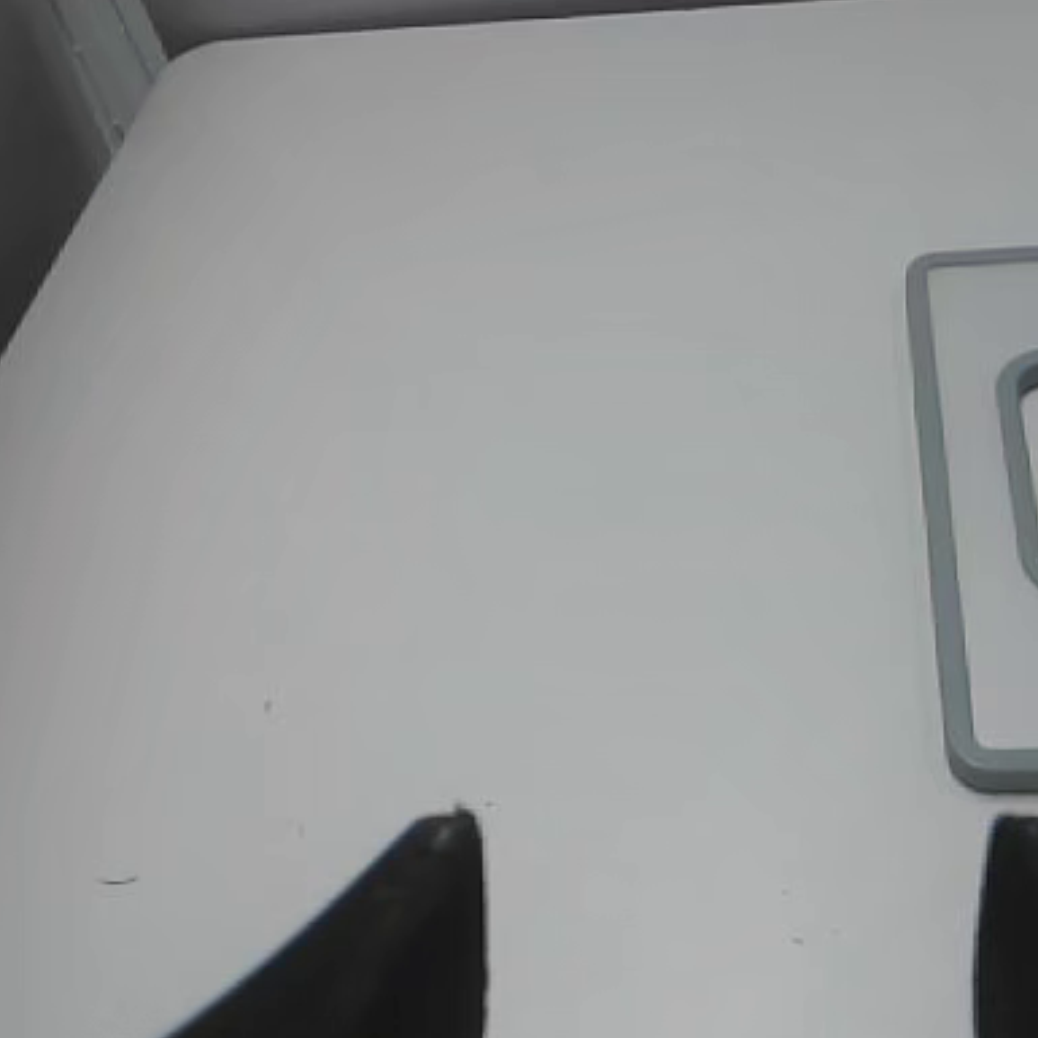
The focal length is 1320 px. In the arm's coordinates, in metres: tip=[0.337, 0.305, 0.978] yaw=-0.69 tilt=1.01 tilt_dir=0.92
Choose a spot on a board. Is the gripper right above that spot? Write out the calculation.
Board: pixel (977, 656)
Going straight down, the gripper lands: below the image
Offset right in the image ≈ 0.063 m
Offset up in the image ≈ 0.172 m
Image right, in the arm's axes = (cos(yaw), sin(yaw)) = (cos(-0.69), sin(-0.69)) = (0.771, -0.637)
Image up, in the arm's axes = (-sin(yaw), cos(yaw)) = (0.637, 0.771)
Move = offset right × image right + offset up × image up = 0.063 × (0.771, -0.637) + 0.172 × (0.637, 0.771) = (0.158, 0.092) m
Target = tip + move = (0.337, 0.305) + (0.158, 0.092) = (0.495, 0.397) m
Distance to move = √(0.158² + 0.092²) = 0.183 m
Lined up (within 0.02 m)? 0.183 ≥ 0.02, so no
